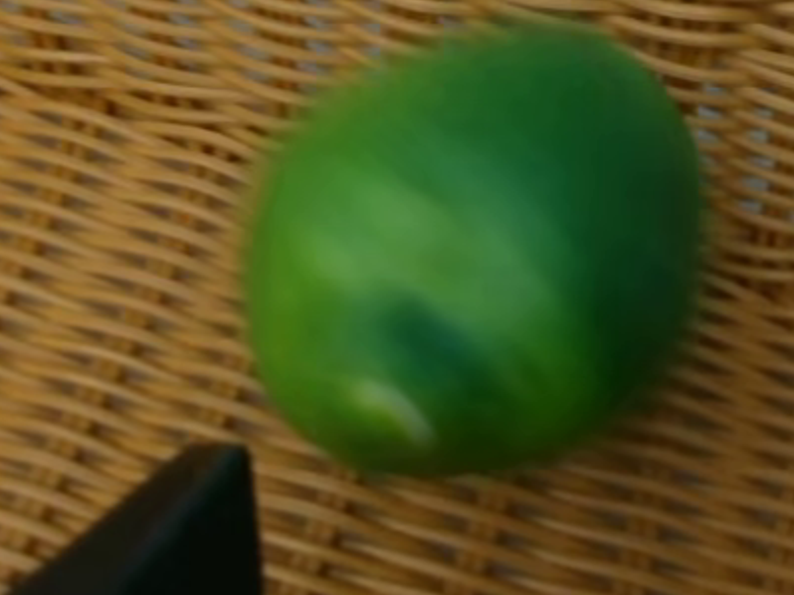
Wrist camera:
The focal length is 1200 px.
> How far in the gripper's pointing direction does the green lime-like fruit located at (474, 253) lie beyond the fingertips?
1.9in more.
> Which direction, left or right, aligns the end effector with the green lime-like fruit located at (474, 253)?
From what I can see, left.
